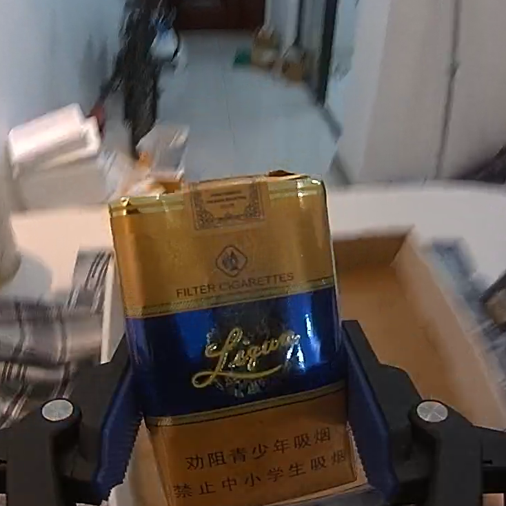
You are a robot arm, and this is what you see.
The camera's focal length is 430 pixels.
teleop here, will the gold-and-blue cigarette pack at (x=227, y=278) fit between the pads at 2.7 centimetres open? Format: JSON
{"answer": false}
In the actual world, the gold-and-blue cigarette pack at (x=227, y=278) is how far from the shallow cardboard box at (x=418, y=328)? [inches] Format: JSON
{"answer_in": 10.2}
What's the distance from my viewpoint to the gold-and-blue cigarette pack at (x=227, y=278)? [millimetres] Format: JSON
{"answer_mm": 94}
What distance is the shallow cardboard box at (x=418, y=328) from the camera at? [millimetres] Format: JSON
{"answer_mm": 301}
